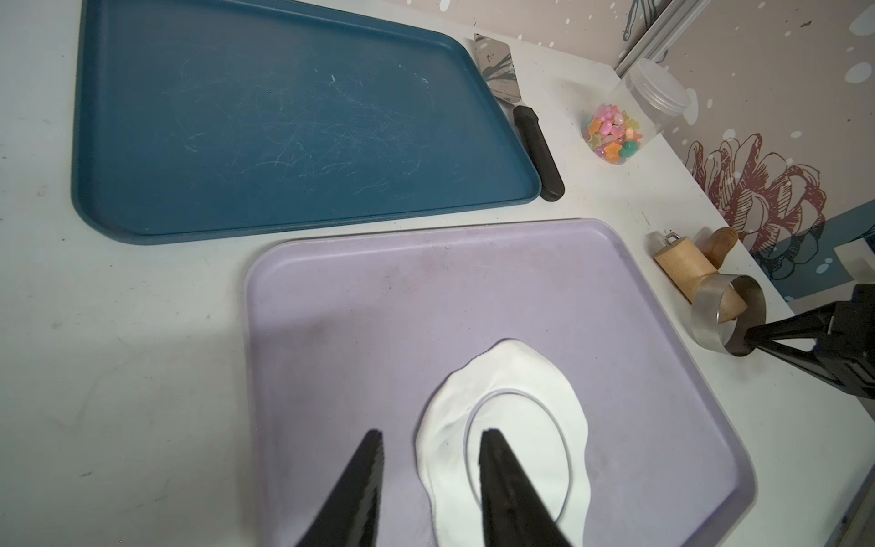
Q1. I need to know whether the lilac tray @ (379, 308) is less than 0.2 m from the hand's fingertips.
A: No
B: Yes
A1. B

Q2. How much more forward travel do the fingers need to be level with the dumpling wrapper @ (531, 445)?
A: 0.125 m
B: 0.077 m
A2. B

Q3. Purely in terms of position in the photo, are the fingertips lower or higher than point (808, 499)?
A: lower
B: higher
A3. B

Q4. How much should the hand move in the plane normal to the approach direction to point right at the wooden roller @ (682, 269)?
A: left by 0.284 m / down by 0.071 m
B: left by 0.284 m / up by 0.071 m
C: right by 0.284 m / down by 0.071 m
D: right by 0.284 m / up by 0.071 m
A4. C

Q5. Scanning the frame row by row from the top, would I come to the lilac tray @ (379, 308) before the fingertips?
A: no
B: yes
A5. B

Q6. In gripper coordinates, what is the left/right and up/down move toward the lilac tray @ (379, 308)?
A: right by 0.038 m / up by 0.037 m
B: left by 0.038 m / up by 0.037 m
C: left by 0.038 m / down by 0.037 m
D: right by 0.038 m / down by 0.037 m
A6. C

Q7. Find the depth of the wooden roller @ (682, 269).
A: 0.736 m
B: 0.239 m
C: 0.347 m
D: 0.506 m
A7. C

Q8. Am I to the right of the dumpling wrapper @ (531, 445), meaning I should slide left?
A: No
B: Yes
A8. A

